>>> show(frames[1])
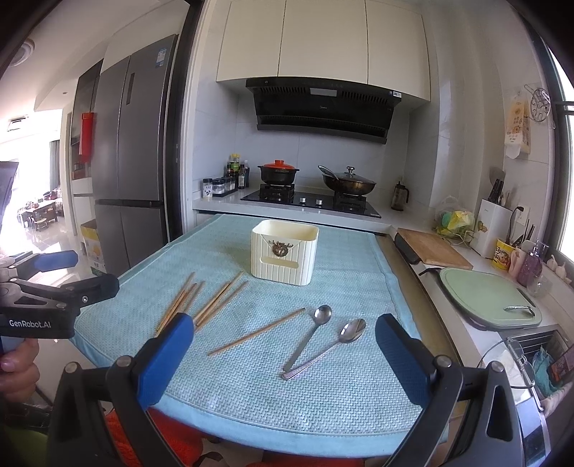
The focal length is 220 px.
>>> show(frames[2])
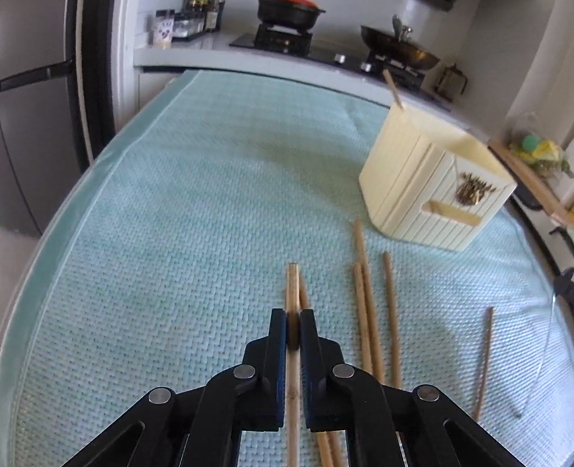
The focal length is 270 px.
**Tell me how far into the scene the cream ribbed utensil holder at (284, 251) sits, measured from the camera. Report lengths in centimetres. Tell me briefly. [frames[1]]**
The camera is 53.3 cm from the cream ribbed utensil holder at (284, 251).

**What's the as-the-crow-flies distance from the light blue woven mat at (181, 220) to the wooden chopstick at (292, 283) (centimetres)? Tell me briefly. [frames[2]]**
Around 15.8 cm.

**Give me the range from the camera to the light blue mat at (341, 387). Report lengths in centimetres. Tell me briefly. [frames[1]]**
Roughly 29.3 cm from the viewpoint.

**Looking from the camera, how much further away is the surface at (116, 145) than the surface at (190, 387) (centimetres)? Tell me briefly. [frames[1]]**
By about 75.4 cm.

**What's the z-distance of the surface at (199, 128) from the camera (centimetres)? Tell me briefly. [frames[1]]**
Somewhere near 100.9 cm.

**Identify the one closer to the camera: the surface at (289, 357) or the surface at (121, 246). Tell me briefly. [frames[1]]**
Looks like the surface at (289, 357).

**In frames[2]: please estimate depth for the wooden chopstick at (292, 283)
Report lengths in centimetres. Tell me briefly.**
About 14.3 cm.

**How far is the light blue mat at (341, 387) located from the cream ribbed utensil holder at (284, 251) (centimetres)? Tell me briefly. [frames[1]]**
Estimated: 33.4 cm.

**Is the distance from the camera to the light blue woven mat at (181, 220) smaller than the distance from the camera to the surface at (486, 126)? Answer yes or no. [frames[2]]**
yes

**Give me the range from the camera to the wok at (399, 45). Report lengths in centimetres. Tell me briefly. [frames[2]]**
I'd say 69.5 cm.

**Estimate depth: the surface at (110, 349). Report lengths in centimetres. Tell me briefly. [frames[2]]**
About 15.7 cm.

